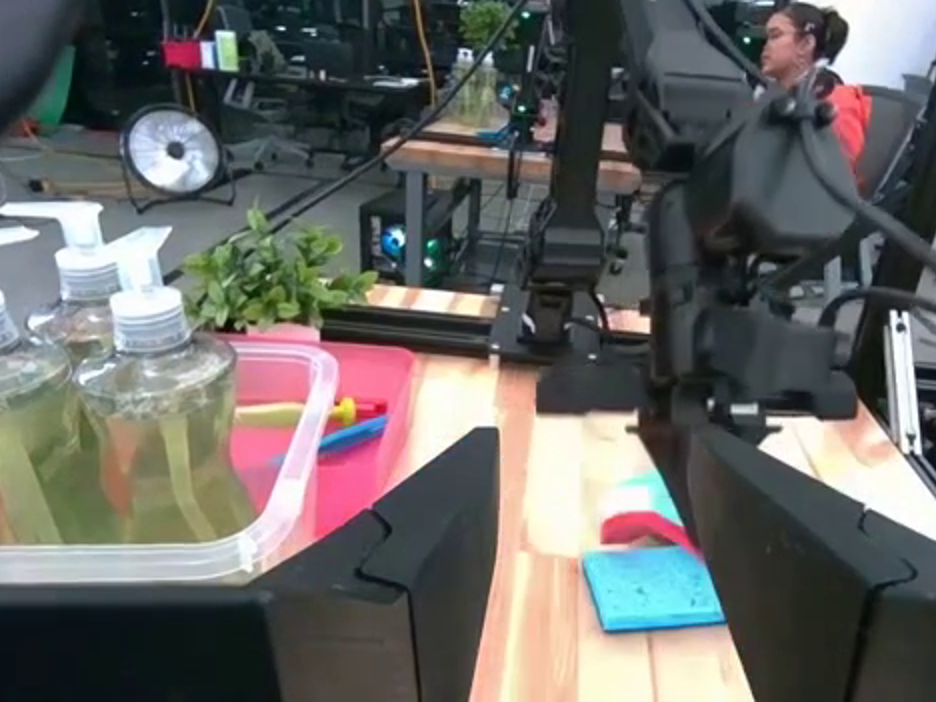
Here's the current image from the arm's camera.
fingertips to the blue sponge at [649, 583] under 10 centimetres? nope
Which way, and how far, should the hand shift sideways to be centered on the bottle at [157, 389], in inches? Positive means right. -6.6
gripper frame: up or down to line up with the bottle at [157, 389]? down
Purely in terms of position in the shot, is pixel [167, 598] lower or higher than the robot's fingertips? lower
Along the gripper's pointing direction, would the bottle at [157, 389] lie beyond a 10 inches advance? nope
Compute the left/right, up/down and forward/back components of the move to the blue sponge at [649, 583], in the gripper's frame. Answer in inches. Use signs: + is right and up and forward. [2.4, -9.5, 10.1]
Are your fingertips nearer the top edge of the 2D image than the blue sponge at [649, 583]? yep
